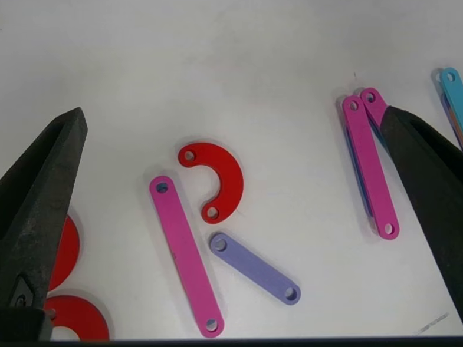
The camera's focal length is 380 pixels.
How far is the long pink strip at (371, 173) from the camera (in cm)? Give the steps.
True size ≈ 12.9 cm
Opposite edges: (349, 96), (390, 239)
Size in the image = √((390 - 349)² + (239 - 96)²) = 149 px
Depth = focal length × true size / size in the image = 380 × 12.9 / 149 = 32.9 cm
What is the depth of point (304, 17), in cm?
36.1
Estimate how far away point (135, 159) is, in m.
0.313
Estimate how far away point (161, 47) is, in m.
0.333
